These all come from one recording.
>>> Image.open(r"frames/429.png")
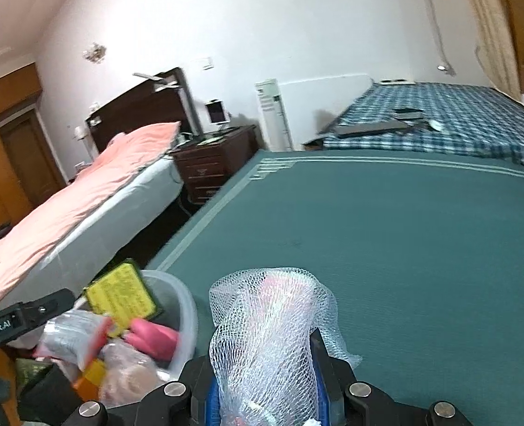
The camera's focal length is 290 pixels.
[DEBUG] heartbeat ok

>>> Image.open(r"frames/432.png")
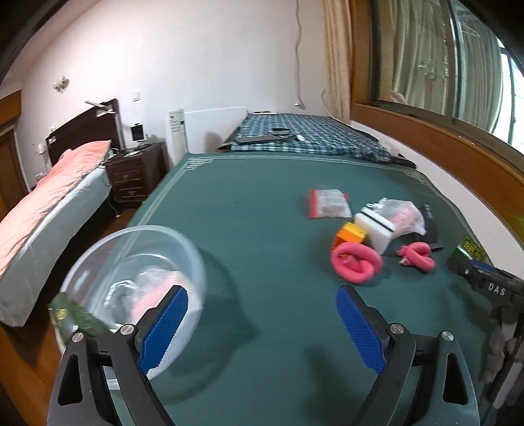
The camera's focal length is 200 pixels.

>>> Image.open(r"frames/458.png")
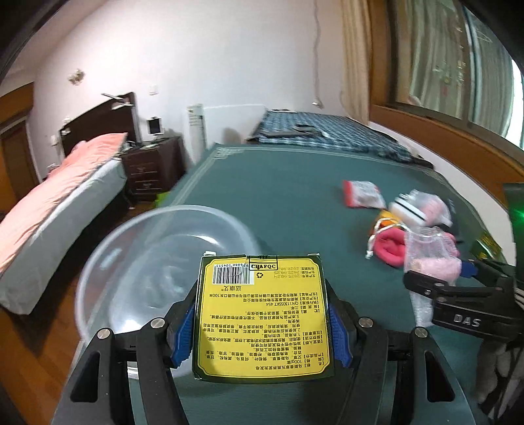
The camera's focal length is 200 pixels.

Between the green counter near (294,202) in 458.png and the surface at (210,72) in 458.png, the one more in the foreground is the green counter near (294,202) in 458.png.
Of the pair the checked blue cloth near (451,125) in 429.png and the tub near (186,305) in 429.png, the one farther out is the checked blue cloth.
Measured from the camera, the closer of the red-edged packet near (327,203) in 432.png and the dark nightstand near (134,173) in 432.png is the red-edged packet.
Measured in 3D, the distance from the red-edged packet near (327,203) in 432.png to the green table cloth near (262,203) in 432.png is 4.5 inches.
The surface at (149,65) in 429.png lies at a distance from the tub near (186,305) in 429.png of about 97.6 inches.
